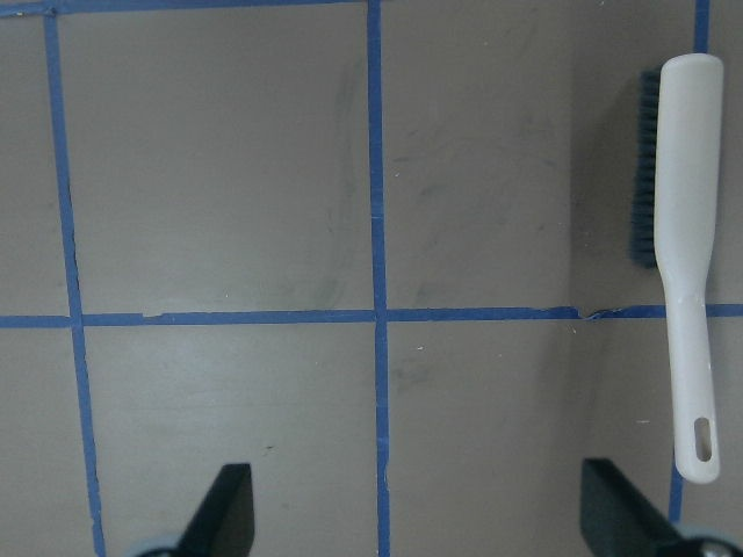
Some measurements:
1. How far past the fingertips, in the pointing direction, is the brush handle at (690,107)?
Around 198 millimetres to go.
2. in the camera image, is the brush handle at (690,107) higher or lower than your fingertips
In the camera image, the brush handle at (690,107) appears higher than the fingertips.
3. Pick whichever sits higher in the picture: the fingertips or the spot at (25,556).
In the picture, the fingertips appear higher than the spot at (25,556).
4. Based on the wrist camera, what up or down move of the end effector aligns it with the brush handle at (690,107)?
Offset is 151 millimetres up.
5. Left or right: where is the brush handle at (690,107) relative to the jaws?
It's right for the brush handle at (690,107).
